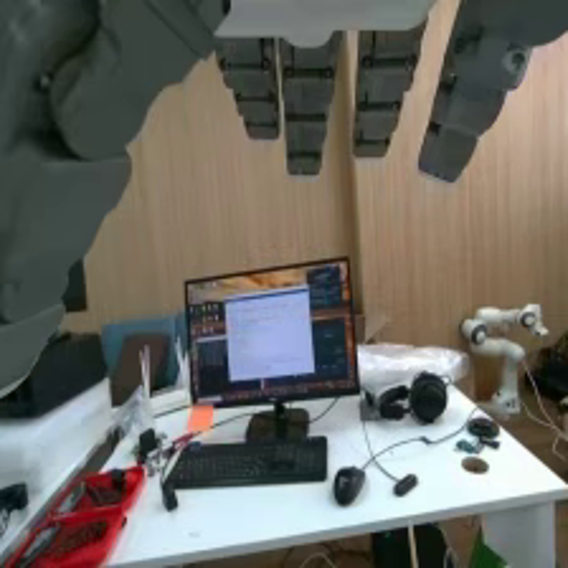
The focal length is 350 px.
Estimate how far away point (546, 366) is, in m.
2.67
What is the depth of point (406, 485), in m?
0.80
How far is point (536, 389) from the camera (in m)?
2.65
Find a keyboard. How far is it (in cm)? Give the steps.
Position in the image: (199, 465)
Endpoints: (172, 468), (324, 459)
Span in pixels = √((324 - 172)² + (468 - 459)²) = 152 px
True span ≈ 42.7 cm
Depth = focal length × true span / span in pixels = 350 × 42.7 / 152 = 98.3 cm
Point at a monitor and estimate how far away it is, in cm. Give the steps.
Position in the image: (287, 333)
Endpoints: (191, 356), (353, 344)
Span in pixels = √((353 - 191)² + (356 - 344)²) = 162 px
True span ≈ 51.3 cm
Depth = focal length × true span / span in pixels = 350 × 51.3 / 162 = 110.8 cm
